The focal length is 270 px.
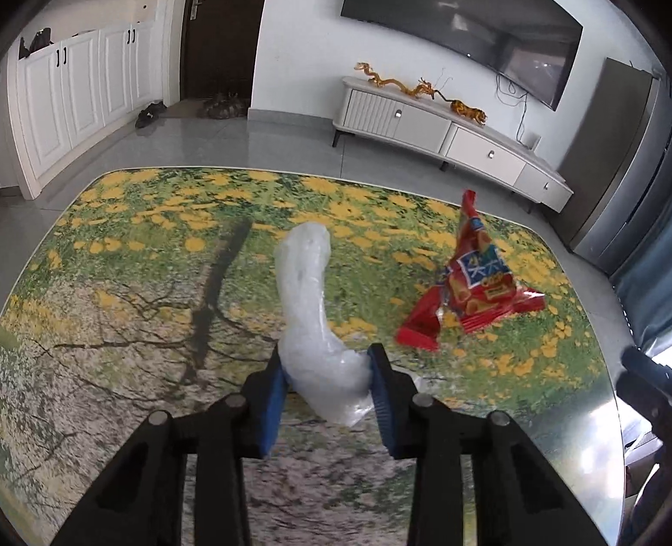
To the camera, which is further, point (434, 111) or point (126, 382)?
point (434, 111)

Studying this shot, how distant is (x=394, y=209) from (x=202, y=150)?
1359mm

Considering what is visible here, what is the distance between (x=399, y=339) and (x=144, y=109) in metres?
2.65

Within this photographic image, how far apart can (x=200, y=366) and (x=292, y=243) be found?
7.7 centimetres

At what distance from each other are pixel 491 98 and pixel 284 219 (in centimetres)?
188.5

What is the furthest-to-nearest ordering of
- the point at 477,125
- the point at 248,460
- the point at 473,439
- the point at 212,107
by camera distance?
1. the point at 212,107
2. the point at 477,125
3. the point at 248,460
4. the point at 473,439

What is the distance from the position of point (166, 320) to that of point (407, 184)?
1.34m

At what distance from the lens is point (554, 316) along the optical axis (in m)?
0.19

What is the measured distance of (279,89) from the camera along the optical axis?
1392 mm

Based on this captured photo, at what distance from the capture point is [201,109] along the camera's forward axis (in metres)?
1.64

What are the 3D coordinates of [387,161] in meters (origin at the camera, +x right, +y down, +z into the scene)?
(0.298, -0.648, 1.424)

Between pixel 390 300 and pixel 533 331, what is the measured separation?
136 mm

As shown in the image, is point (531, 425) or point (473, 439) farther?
point (531, 425)

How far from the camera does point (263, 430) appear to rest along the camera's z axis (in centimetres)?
6.5

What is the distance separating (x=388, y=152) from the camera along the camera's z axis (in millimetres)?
1521

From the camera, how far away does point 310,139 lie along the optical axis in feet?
4.70

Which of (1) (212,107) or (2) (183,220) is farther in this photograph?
(1) (212,107)

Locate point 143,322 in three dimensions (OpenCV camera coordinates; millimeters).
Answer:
(-110, 27, 120)

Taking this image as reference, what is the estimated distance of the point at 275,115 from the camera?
1524mm

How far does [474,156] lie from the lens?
1.34m

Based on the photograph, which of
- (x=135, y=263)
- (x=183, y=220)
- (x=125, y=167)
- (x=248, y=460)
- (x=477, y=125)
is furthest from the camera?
(x=477, y=125)

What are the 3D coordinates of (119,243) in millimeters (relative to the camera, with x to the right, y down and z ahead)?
(-164, -24, 151)

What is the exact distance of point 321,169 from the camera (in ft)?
3.98
